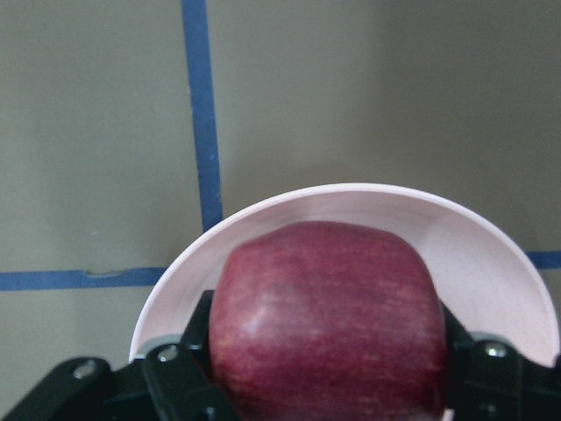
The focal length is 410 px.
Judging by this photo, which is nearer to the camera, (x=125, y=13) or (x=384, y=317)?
(x=384, y=317)

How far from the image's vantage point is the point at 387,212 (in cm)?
17.7

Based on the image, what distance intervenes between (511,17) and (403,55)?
46mm

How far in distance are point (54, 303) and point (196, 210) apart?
8.8 cm

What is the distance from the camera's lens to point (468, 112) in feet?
0.587

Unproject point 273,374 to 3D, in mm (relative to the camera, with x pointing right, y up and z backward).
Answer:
(-4, -43, -108)

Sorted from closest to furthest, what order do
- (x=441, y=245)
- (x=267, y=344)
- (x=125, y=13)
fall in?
1. (x=267, y=344)
2. (x=125, y=13)
3. (x=441, y=245)

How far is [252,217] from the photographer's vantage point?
16.3cm

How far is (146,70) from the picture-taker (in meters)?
0.171

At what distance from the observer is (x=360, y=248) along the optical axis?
12.6 cm

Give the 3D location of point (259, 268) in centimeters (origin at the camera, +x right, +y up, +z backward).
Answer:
(-0.8, -1.8, -12.2)

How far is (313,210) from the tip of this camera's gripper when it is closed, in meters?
0.041

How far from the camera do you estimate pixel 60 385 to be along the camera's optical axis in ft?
0.307

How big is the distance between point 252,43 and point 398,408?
0.142 m

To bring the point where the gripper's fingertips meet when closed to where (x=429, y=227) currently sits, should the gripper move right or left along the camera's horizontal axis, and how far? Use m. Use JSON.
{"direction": "right", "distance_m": 0.051}

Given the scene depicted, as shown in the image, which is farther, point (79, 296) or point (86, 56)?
point (79, 296)

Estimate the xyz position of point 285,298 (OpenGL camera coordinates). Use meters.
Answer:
(-0.001, -0.025, -0.114)

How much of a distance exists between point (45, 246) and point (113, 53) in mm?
96

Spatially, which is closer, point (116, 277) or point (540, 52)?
point (540, 52)

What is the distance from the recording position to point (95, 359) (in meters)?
0.104

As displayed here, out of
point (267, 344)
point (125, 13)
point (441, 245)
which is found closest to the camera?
point (267, 344)

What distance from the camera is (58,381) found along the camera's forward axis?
3.75 inches

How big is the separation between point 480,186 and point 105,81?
0.564 feet

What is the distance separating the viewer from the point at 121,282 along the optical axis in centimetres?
20.0

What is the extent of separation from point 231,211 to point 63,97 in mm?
86

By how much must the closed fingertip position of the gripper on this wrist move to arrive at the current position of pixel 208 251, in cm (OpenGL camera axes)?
(-4.4, 2.1, -1.1)

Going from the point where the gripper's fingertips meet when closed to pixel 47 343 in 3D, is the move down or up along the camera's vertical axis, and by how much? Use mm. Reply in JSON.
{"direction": "down", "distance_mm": 30}
